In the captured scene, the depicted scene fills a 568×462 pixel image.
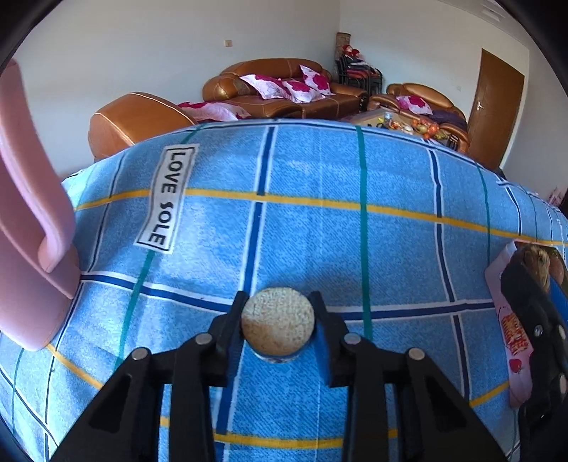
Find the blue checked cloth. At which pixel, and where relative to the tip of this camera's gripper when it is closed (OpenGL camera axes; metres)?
(319, 231), offset (0.030, 0.043, -0.020)

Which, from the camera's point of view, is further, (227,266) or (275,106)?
(275,106)

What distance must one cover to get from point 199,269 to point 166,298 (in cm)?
3.1

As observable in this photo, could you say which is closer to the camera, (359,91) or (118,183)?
(118,183)

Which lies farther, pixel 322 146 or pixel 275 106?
pixel 275 106

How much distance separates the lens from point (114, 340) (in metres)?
0.10

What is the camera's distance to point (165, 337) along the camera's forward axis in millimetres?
109

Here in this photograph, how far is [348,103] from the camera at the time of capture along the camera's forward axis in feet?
7.13

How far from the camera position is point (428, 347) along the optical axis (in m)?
0.10

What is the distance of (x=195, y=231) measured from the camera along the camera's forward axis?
148 millimetres

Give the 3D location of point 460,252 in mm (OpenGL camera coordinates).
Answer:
(167, -8, -147)

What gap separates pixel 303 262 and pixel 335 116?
246.3 cm

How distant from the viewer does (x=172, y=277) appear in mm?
138

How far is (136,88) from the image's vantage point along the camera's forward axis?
1.22 m

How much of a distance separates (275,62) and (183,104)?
1.42 meters

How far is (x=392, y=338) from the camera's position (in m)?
0.11

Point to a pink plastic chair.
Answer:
[28, 213]

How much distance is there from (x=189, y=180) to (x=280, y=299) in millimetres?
122

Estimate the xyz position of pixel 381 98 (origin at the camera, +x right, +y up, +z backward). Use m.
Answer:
(1.457, 2.035, -2.307)
